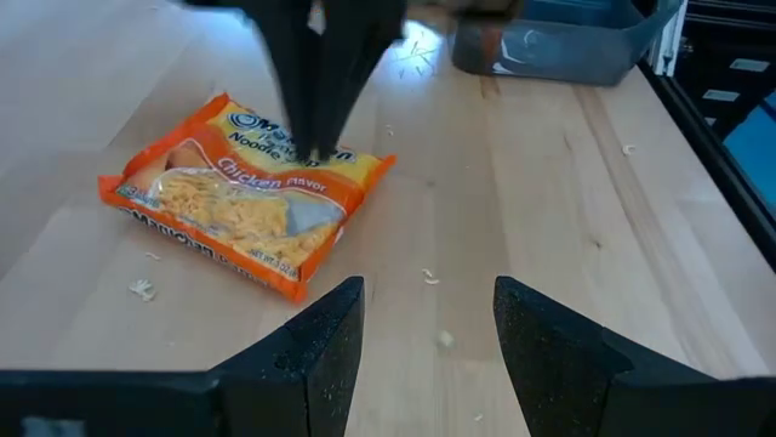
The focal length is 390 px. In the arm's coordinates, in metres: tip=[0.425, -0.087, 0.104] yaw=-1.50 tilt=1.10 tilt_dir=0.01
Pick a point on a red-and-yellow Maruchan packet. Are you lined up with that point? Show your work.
Red-and-yellow Maruchan packet: at (216, 187)
Going straight down, the gripper lands at: (386, 417)
Gap right in the picture ≈ -0.106 m
Gap up in the picture ≈ 0.112 m
Picture right, in the arm's axes = (cos(yaw), sin(yaw)) = (cos(-1.50), sin(-1.50)) = (0.071, -0.997)
Picture up, in the arm's axes = (-sin(yaw), cos(yaw)) = (0.997, 0.071)
Move = gap right · picture right + gap up · picture up = -0.106 · (0.071, -0.997) + 0.112 · (0.997, 0.071) = (0.104, 0.114) m
Goal = tip + move = (0.425, -0.087) + (0.104, 0.114) = (0.529, 0.027) m
Length of the move = √(0.104² + 0.114²) = 0.154 m
Lined up (within 0.02 m)? 0.154 ≥ 0.02, so no
